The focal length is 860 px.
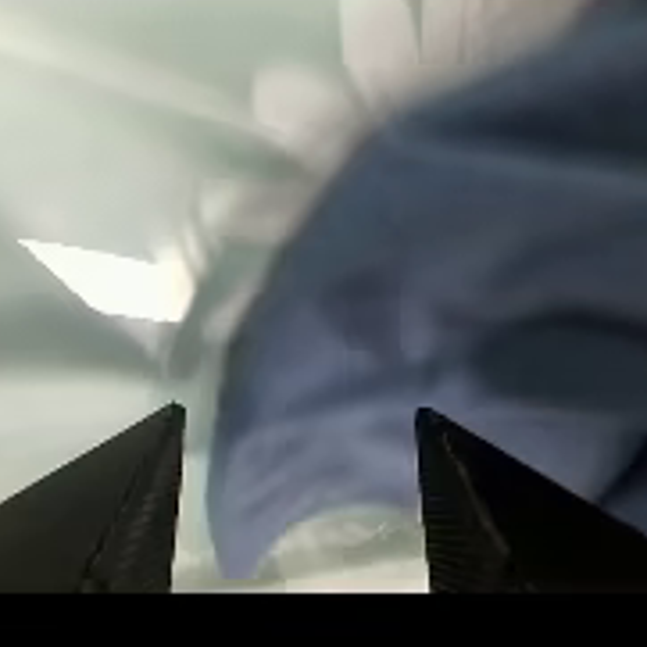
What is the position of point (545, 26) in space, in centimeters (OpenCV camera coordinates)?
(4.6, -6.2, 17.7)

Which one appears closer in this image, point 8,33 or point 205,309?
point 8,33

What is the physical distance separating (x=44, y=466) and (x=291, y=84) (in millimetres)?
95

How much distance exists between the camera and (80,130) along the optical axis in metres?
0.137

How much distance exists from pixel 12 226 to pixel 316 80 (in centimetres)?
6.0

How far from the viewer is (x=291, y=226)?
0.175 m

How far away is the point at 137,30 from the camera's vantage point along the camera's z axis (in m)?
0.132

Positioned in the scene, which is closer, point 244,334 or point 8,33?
point 8,33

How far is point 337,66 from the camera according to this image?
158 mm

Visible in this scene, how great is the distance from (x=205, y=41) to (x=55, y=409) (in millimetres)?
79

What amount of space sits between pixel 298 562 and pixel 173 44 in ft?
0.572

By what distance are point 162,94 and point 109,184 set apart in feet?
0.059

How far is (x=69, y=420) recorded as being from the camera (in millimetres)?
176

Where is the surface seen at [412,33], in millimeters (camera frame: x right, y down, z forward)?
(17, -55, 162)

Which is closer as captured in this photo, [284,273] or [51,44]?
[51,44]

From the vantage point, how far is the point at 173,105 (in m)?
0.144

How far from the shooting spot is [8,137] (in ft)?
0.432

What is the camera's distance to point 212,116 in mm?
149

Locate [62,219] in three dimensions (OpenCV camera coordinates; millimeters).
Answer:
(-44, -18, 146)

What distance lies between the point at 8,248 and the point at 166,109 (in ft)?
0.116

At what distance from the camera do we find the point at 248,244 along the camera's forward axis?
0.172 m
